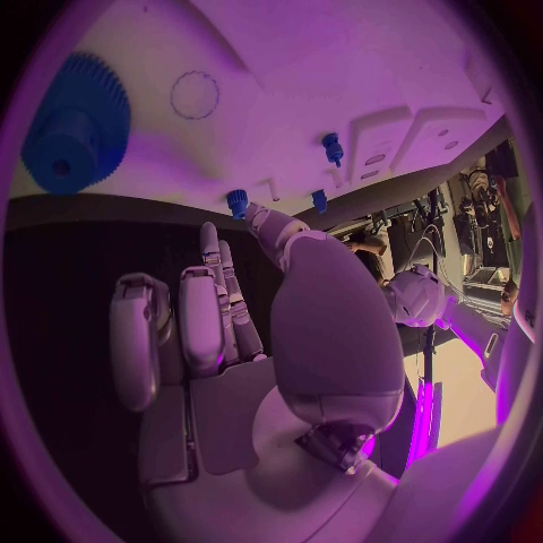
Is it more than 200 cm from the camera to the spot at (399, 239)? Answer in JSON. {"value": false}
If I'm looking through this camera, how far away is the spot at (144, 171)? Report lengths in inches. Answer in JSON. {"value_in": 3.1}
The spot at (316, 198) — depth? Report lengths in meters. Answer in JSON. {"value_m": 0.211}
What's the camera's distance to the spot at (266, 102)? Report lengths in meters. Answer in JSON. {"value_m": 0.066}
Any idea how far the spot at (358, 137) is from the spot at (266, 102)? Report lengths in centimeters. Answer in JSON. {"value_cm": 8.0}
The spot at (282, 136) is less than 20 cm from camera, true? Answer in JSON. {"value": true}
